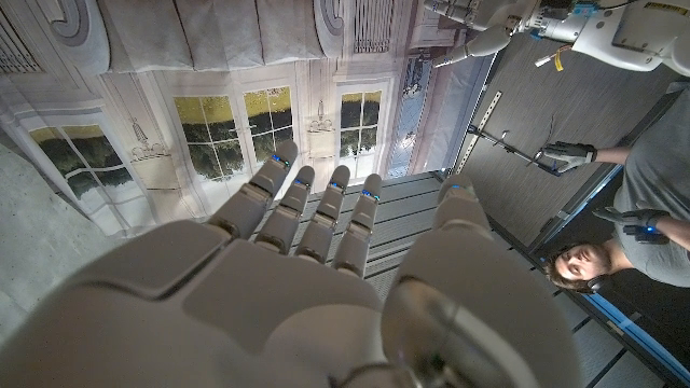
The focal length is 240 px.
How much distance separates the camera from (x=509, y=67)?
190.2 centimetres

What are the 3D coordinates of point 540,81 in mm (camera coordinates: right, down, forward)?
(1455, -795, 1735)

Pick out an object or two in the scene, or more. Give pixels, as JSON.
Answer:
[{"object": "person", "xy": [636, 205]}]

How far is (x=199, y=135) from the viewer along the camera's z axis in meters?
0.73

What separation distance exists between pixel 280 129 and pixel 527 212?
2.08m

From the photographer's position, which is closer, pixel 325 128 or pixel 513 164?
pixel 325 128

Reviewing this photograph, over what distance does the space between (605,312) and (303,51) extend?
7.796ft

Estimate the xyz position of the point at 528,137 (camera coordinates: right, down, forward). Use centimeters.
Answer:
(146.9, -44.9, 186.2)

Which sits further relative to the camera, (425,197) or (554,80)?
(425,197)

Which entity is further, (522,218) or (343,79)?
(522,218)

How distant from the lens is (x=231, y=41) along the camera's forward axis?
62.8 cm

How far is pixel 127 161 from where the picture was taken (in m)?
0.72

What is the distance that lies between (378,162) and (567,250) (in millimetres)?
1257

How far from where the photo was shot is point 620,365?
4.819ft

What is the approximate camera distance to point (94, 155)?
0.68 m

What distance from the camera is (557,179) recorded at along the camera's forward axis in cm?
173.5

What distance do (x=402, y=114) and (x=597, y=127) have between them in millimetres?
1453

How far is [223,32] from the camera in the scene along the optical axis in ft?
2.01
